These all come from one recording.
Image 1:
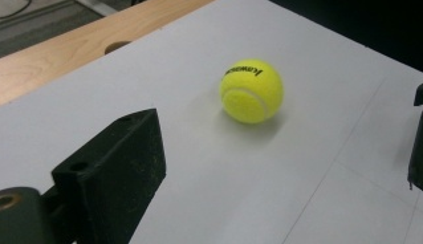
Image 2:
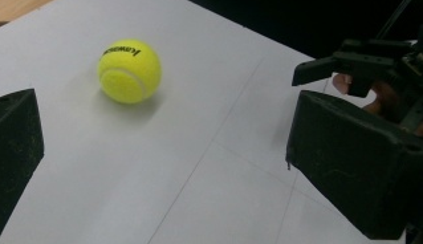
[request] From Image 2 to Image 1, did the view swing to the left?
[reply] yes
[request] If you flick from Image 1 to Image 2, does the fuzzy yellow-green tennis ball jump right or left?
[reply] left
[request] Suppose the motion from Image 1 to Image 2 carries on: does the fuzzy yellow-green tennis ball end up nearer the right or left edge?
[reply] left
